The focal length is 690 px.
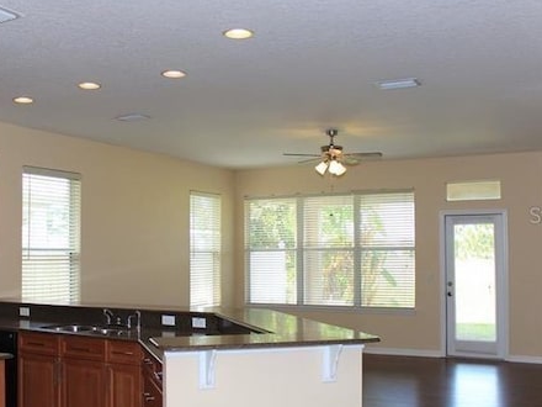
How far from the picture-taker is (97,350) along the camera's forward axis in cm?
490

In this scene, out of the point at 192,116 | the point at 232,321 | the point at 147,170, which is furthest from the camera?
the point at 147,170

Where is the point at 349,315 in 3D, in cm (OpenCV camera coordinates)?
(114, 163, 1016)

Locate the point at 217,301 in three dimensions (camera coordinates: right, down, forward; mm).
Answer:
(-829, 1514, 10626)

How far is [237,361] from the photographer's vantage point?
3732 millimetres

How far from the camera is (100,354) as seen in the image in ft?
16.0

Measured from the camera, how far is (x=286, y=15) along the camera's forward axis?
146 inches

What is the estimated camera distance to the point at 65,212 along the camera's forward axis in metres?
7.52

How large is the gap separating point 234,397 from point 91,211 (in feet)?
15.2

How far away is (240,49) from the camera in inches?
171

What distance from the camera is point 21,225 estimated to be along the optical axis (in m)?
6.85

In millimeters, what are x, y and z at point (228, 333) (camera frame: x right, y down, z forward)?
(-305, 933, 4933)

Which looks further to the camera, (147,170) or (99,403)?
(147,170)

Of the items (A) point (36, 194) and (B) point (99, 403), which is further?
(A) point (36, 194)

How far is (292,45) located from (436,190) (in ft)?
19.9

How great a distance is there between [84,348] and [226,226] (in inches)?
235

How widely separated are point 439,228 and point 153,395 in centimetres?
642

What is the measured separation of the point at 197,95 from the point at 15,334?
2403mm

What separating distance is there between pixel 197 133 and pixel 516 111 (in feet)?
10.5

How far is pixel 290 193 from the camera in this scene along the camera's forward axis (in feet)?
35.2

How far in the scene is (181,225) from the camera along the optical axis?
31.6 ft

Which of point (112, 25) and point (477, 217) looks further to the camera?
point (477, 217)

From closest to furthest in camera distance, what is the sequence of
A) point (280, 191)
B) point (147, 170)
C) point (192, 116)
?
1. point (192, 116)
2. point (147, 170)
3. point (280, 191)
